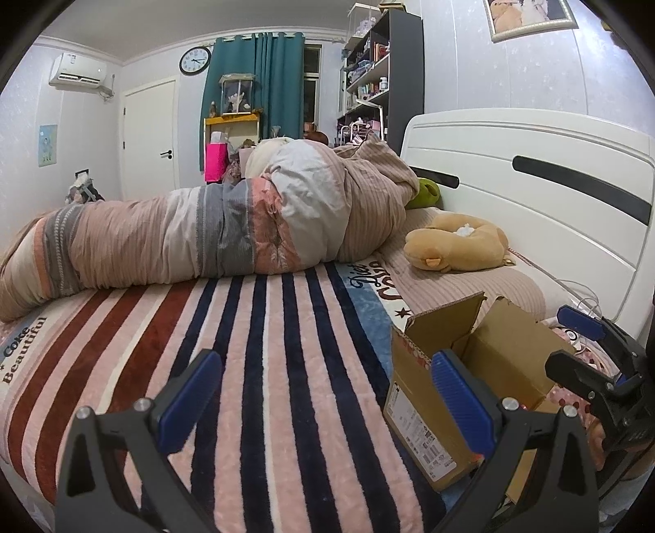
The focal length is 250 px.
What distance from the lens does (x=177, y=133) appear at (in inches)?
89.58

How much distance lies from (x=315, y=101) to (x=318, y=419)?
10.323 ft

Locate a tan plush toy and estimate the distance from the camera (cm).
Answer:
(459,246), 52.9 cm

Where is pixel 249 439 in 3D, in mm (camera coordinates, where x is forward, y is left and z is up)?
(268, 101, -212)

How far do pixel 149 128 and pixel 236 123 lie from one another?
1227 millimetres

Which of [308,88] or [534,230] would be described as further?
[308,88]

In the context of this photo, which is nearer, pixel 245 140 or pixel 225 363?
pixel 225 363

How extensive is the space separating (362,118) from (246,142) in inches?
51.36

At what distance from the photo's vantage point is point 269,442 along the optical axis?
0.268 metres

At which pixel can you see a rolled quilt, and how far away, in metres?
(213, 238), 0.572 metres

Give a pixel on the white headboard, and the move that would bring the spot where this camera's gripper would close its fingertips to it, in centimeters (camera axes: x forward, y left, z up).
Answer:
(532, 185), offset (41.1, -64.1, 31.9)

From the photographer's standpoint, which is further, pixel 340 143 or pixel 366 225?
pixel 340 143

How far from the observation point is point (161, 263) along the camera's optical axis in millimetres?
540

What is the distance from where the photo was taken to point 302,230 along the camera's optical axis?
24.14 inches

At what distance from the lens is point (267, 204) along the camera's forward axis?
0.608m

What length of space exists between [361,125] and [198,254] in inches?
78.57

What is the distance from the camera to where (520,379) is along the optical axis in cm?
22.6

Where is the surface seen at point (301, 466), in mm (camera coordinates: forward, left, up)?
(239, 30, -229)

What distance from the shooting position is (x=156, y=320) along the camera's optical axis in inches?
18.30

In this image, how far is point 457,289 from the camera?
0.465 m
